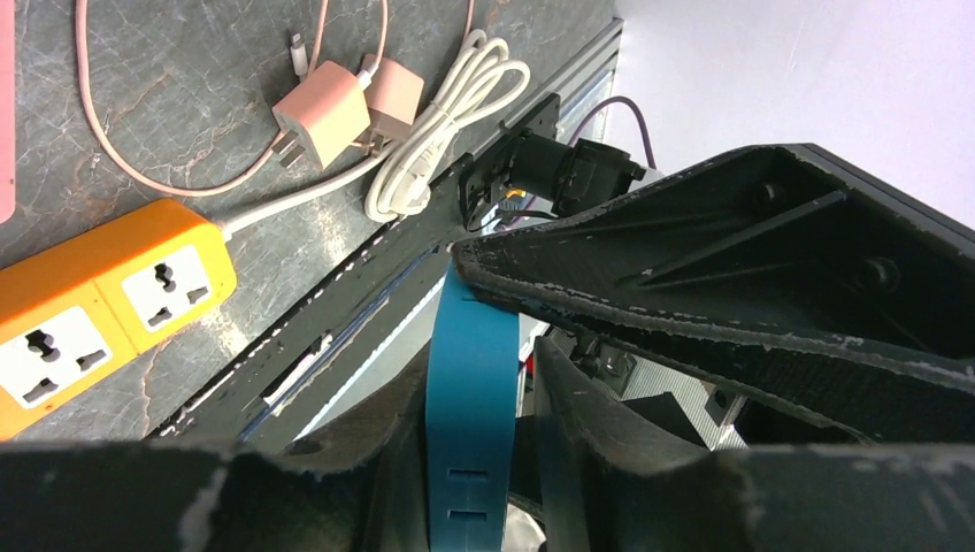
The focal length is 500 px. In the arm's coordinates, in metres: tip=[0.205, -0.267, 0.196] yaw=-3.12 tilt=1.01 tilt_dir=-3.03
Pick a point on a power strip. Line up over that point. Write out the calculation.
Power strip: at (106, 292)
Spot straight below the gripper: (129, 160)
Gap right in the picture ≈ -0.044 m
Gap up in the picture ≈ -0.030 m
Picture right, in the arm's axes = (cos(yaw), sin(yaw)) = (cos(-3.12), sin(-3.12)) = (-1.000, -0.022)
Picture up, in the arm's axes = (-sin(yaw), cos(yaw)) = (0.022, -1.000)
Move = gap right · picture right + gap up · picture up = -0.044 · (-1.000, -0.022) + (-0.030) · (0.022, -1.000) = (0.043, 0.031) m
Target = tip + move = (0.205, -0.267) + (0.043, 0.031) = (0.248, -0.236) m
Length of the move = √(0.043² + 0.031²) = 0.053 m
Lined up to begin with (within 0.02 m)? 0.053 ≥ 0.02, so no
